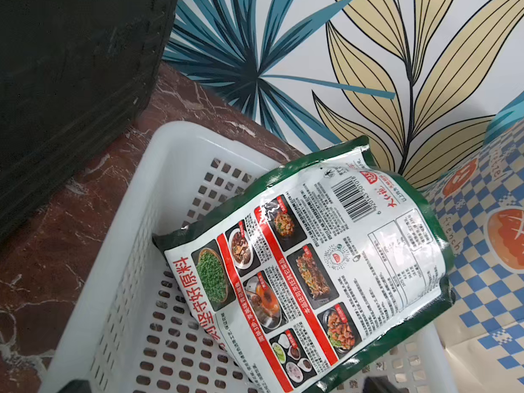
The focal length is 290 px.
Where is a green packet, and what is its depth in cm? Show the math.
Pixel: (310, 270)
Opposite edges: (210, 335), (417, 191)
Size in the image = √((417 - 210)² + (335 - 191)²) = 252 px
Physical size ≈ 20.0 cm
Depth = focal length × physical size / size in the image = 290 × 20.0 / 252 = 23.0 cm
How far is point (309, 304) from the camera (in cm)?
22.9
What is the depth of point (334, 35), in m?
0.42
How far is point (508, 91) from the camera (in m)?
0.43
